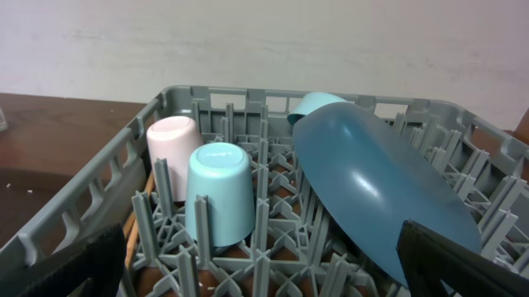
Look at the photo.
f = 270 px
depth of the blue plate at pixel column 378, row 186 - 0.18 metres
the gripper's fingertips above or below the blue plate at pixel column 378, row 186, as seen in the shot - below
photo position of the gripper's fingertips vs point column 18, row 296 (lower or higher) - higher
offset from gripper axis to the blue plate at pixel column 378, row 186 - 0.08 metres right; 0.03 metres down
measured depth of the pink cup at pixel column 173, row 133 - 0.29 metres
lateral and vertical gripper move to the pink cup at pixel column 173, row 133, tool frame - 0.10 metres left; 0.04 metres down
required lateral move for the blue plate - right
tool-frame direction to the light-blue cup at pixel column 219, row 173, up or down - down
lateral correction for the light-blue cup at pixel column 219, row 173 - left
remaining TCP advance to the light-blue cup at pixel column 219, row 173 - 0.13 metres
